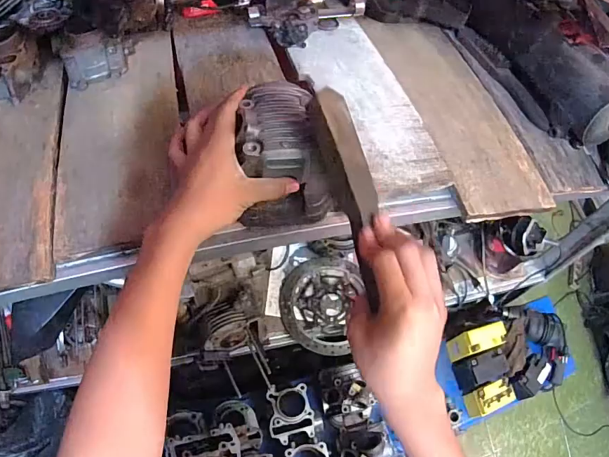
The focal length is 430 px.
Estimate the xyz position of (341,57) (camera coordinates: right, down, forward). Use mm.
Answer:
(63, -278, 660)

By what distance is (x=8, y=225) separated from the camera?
43.5 centimetres

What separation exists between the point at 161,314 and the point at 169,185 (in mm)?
188

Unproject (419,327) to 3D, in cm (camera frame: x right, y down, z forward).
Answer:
(9.0, 7.4, 32.2)

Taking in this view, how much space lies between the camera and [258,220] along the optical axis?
0.496 m

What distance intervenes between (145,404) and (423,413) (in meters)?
0.234

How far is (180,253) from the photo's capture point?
0.389 meters

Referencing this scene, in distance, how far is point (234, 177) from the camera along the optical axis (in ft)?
1.401

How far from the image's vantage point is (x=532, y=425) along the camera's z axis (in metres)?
1.483

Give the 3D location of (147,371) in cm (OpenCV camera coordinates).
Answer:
(-12.9, 11.6, 32.7)

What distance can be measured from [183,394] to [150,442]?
133.9cm

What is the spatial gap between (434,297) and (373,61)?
0.461 meters

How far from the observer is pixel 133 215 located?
0.463 meters

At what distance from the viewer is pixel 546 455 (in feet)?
4.638

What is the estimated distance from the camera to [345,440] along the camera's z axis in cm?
86.2

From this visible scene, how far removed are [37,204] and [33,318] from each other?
0.405 metres

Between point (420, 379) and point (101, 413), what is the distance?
26.0cm

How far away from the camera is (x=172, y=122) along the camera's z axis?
0.555 metres
